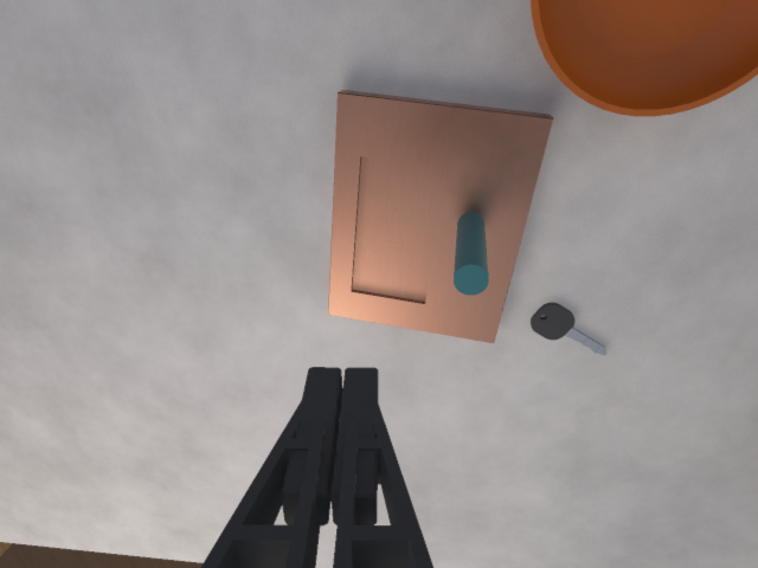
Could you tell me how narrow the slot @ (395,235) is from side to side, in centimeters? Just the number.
5
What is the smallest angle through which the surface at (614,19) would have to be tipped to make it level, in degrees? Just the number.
0
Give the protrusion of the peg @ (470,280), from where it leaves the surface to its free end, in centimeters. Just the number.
7
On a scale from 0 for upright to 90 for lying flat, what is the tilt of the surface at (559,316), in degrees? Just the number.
89
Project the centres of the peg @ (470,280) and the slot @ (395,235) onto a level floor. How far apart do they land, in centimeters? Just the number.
4
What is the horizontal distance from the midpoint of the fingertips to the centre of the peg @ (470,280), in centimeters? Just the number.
4
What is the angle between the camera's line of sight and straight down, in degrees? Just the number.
30
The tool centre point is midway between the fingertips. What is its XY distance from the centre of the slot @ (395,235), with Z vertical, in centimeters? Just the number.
2
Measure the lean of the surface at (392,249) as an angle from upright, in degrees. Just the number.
90
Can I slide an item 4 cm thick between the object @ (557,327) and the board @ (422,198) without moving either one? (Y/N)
N.
